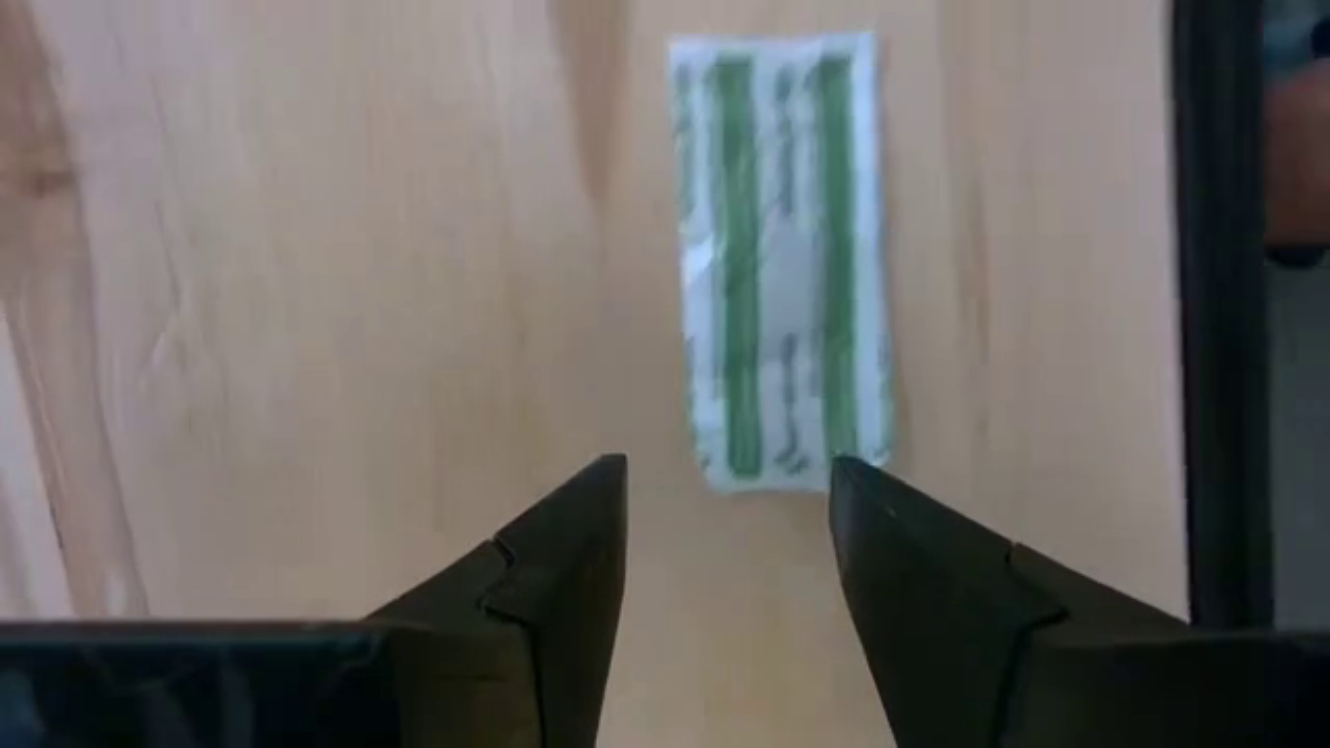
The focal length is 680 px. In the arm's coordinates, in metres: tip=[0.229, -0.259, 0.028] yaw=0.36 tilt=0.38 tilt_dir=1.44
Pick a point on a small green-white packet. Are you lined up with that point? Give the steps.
Small green-white packet: pixel (786, 341)
Where the gripper would land: (694, 471)
Gap right in the picture ≈ 0.018 m
Gap up in the picture ≈ 0.026 m
Picture right, in the arm's axes = (cos(yaw), sin(yaw)) = (cos(0.36), sin(0.36)) = (0.936, 0.352)
Picture up, in the arm's axes = (-sin(yaw), cos(yaw)) = (-0.352, 0.936)
Move = gap right × picture right + gap up × picture up = 0.018 × (0.936, 0.352) + 0.026 × (-0.352, 0.936) = (0.008, 0.031) m
New position = tip + move = (0.229, -0.259) + (0.008, 0.031) = (0.237, -0.228) m
Length of the move = √(0.008² + 0.031²) = 0.032 m
Lined up (within 0.02 m)? 0.032 ≥ 0.02, so no
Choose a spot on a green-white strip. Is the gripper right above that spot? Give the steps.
Green-white strip: pixel (732, 84)
Where the gripper would land: (694, 471)
Gap right in the picture ≈ 0.006 m
Gap up in the picture ≈ 0.076 m
Picture right, in the arm's axes = (cos(yaw), sin(yaw)) = (cos(0.36), sin(0.36)) = (0.936, 0.352)
Picture up, in the arm's axes = (-sin(yaw), cos(yaw)) = (-0.352, 0.936)
Move = gap right × picture right + gap up × picture up = 0.006 × (0.936, 0.352) + 0.076 × (-0.352, 0.936) = (-0.021, 0.073) m
New position = tip + move = (0.229, -0.259) + (-0.021, 0.073) = (0.208, -0.186) m
Length of the move = √((-0.021)² + 0.073²) = 0.076 m
Lined up (within 0.02 m)? 0.076 ≥ 0.02, so no
